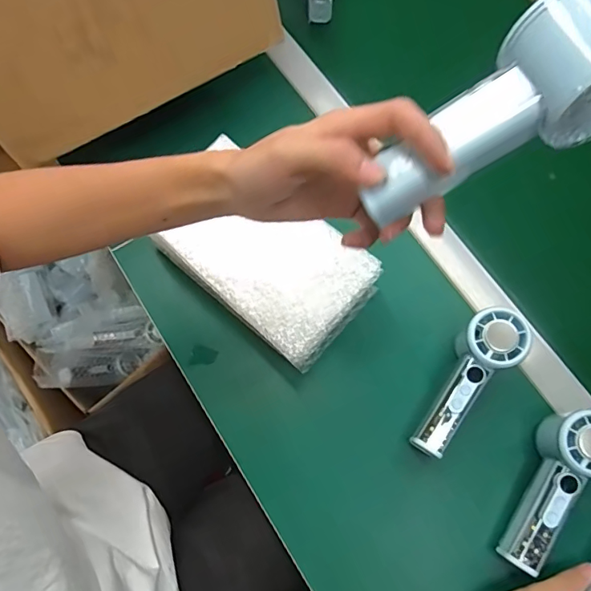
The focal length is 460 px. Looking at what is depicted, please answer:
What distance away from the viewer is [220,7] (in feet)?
1.622

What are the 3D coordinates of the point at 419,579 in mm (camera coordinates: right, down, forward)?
(117, 266, 411)

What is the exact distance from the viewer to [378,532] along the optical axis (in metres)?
0.431

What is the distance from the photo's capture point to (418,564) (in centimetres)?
41.6

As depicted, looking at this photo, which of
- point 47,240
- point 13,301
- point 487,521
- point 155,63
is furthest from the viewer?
point 13,301

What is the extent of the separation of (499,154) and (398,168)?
5.6 cm

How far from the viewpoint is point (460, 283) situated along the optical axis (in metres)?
0.493

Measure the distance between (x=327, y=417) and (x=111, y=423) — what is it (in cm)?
27.9

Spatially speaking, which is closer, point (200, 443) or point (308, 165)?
point (308, 165)

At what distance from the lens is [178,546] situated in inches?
19.77

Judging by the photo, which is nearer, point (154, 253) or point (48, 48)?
point (48, 48)

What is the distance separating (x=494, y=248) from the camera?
2.670 ft

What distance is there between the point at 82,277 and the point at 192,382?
0.546m

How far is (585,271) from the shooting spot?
2.468ft

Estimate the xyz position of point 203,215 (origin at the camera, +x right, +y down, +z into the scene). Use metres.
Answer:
(-0.069, -0.059, 0.354)

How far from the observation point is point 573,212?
73.5 centimetres

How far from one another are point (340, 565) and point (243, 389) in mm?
196

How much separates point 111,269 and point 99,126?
40.4 cm

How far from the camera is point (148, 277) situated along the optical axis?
526 millimetres

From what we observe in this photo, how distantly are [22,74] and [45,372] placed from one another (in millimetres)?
552

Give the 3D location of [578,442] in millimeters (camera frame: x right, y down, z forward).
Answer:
(249, 130, 397)

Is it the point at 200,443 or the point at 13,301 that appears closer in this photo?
the point at 200,443

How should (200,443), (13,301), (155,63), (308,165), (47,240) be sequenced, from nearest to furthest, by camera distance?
(308,165) → (47,240) → (155,63) → (200,443) → (13,301)
